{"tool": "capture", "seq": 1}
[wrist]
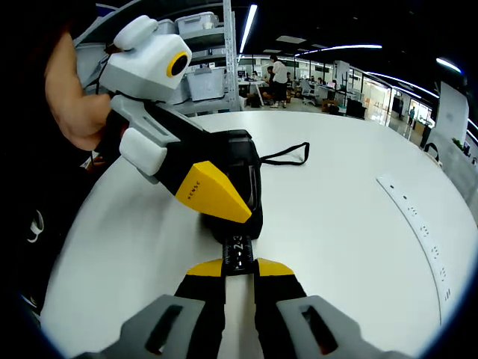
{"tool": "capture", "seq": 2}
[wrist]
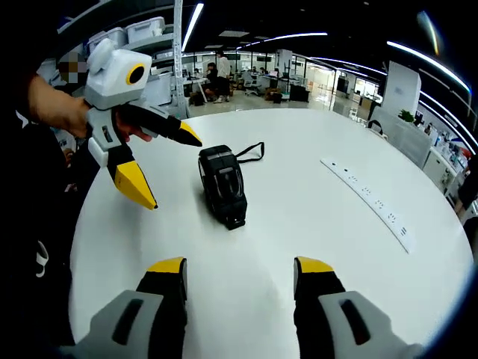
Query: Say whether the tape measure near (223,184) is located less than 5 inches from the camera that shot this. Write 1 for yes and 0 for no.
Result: 0
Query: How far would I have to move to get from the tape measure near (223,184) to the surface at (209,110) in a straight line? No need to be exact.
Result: Approx. 134 inches
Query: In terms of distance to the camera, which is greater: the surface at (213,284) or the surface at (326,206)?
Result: The surface at (326,206)
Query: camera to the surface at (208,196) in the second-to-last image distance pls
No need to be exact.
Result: Approx. 4 inches
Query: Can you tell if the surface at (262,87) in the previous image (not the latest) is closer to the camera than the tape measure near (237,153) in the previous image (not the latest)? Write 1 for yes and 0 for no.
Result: 0
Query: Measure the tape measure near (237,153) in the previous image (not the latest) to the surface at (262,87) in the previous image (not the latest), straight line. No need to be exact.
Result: Approx. 175 inches
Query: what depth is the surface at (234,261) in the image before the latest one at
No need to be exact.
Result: Approx. 4 inches
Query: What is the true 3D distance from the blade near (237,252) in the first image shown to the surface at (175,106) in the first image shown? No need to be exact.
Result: Approx. 51 inches
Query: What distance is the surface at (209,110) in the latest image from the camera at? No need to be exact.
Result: Approx. 123 inches
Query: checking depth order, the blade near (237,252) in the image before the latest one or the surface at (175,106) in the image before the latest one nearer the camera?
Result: The blade near (237,252) in the image before the latest one
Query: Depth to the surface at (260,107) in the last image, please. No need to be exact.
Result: Approx. 131 inches
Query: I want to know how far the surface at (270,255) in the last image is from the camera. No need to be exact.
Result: Approx. 7 inches
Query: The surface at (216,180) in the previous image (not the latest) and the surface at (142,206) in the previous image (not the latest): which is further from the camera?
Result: The surface at (142,206) in the previous image (not the latest)
